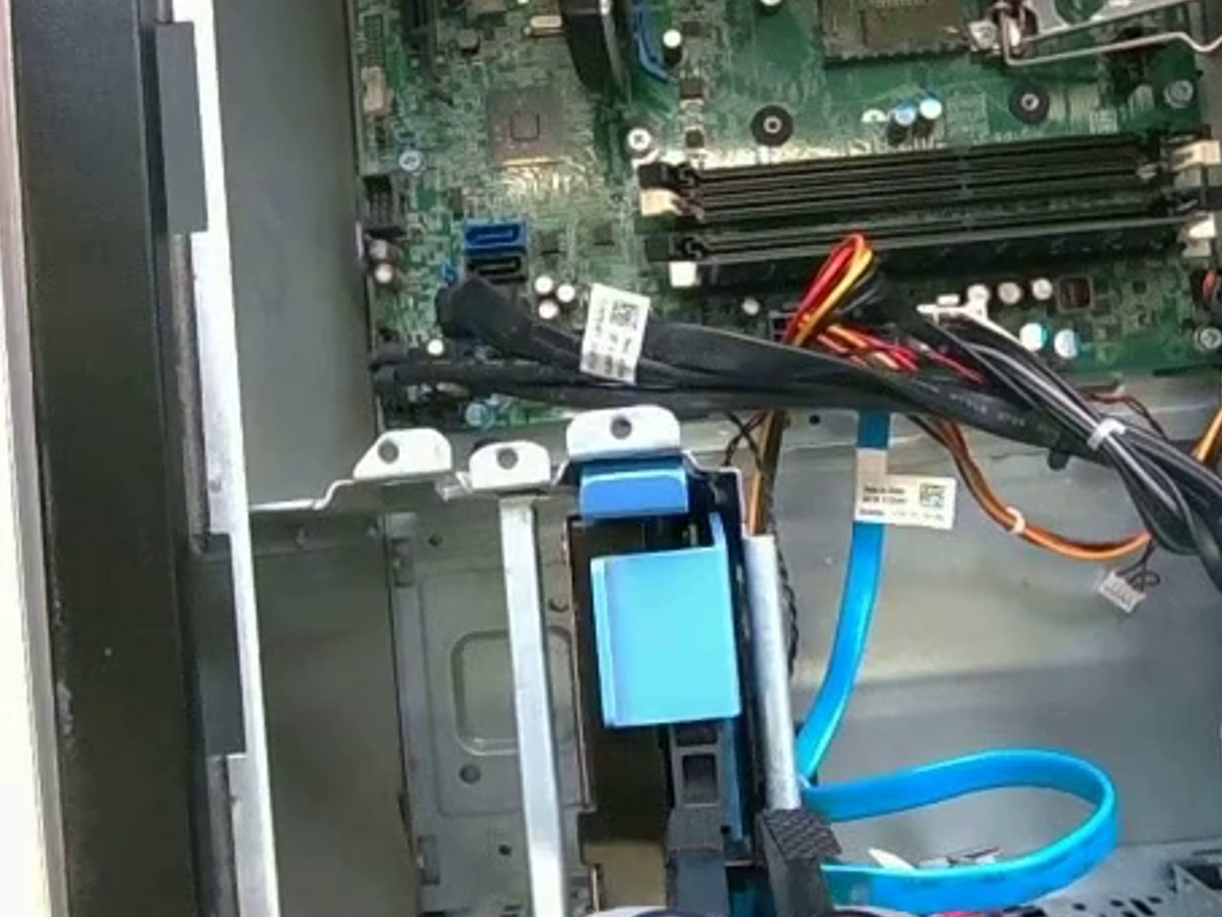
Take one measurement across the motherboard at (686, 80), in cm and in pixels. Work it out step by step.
True size ≈ 24.2 cm
Edge pixels: (357, 80), (1196, 80)
Apparent size = 1196 - 357 = 839 px
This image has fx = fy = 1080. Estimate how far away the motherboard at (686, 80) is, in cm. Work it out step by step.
Depth = focal length × true size / apparent size = 1080 × 24.2 / 839 = 31.2 cm
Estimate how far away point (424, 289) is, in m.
0.307
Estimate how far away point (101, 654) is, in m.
0.148
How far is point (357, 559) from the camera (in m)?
0.290
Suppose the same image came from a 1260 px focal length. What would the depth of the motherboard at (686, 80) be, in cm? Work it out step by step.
Depth = focal length × true size / apparent size = 1260 × 24.2 / 839 = 36.3 cm
